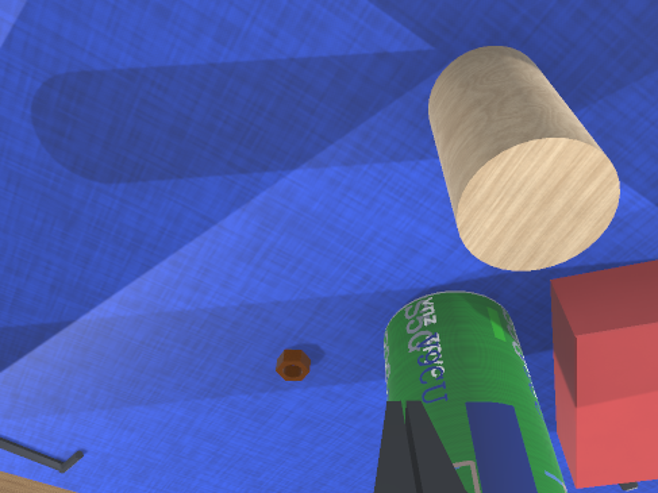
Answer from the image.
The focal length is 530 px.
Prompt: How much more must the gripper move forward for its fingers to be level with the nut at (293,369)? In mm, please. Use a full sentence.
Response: The forward offset of the nut at (293,369) from the gripper's fingertips along the tool axis is 151mm.

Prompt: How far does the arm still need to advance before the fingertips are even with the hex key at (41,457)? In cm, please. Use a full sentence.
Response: In the gripper's forward direction, the gap from the tips to the hex key at (41,457) measures 17cm.

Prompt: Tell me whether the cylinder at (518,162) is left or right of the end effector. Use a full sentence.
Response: To line up with the cylinder at (518,162), the gripper must shift right.

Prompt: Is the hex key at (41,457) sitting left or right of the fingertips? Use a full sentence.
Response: The lateral correction needed for the hex key at (41,457) is to the left.

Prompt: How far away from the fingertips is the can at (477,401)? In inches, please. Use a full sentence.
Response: Measured at the fingertips, my distance to the can at (477,401) is 4in.

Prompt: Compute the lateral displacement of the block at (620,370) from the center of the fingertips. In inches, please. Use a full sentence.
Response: The left/right gap between the gripper fingers and the block at (620,370) measures 4in to the right.

